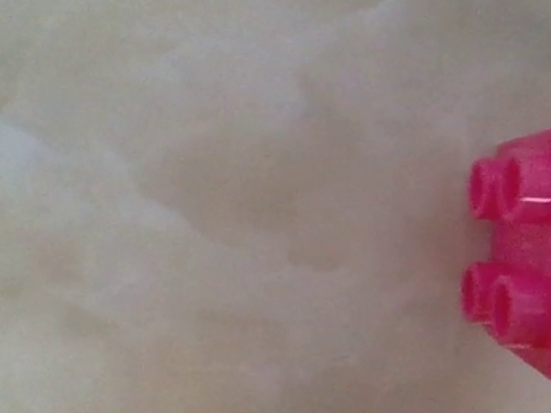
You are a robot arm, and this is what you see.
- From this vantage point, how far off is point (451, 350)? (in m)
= 0.103
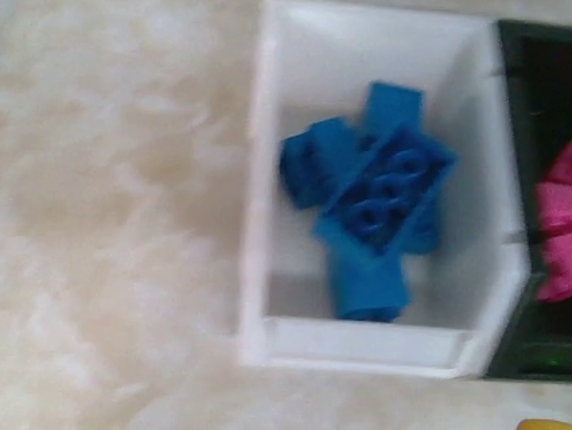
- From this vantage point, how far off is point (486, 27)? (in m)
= 0.291
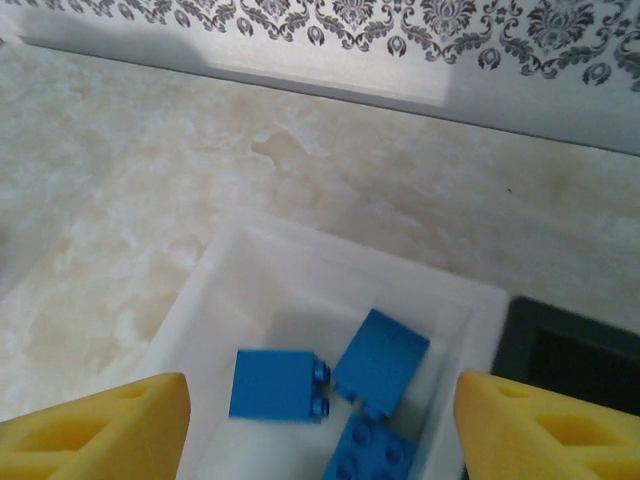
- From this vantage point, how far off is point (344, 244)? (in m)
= 0.164
